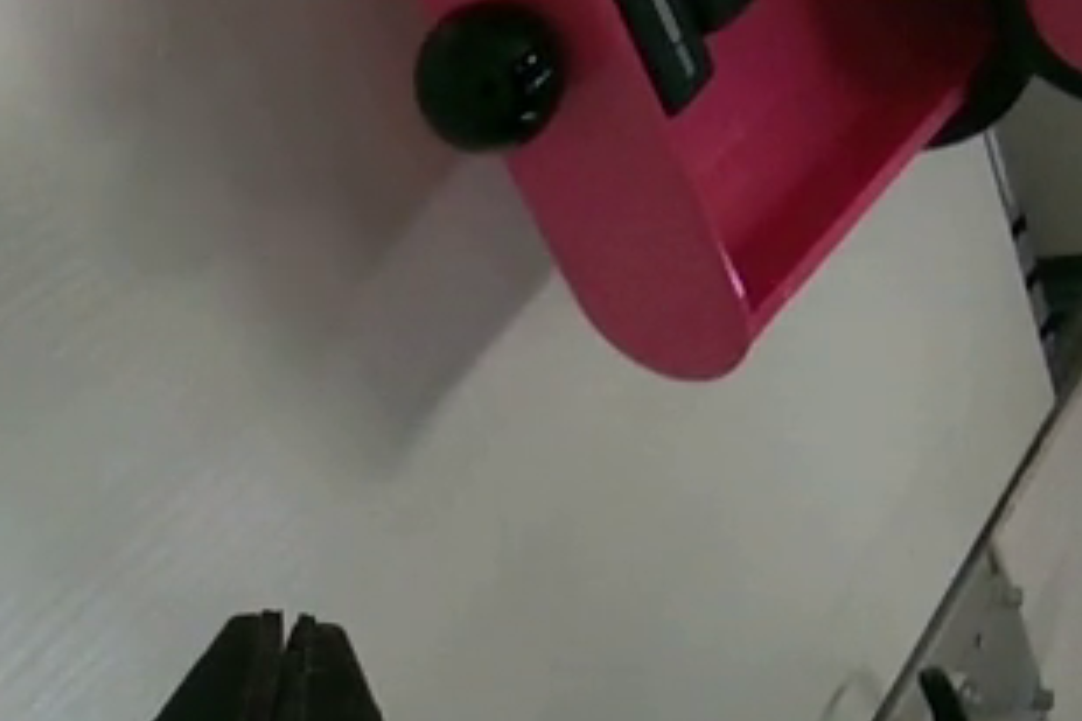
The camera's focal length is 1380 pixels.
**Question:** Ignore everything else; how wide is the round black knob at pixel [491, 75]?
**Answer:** 2.9 centimetres.

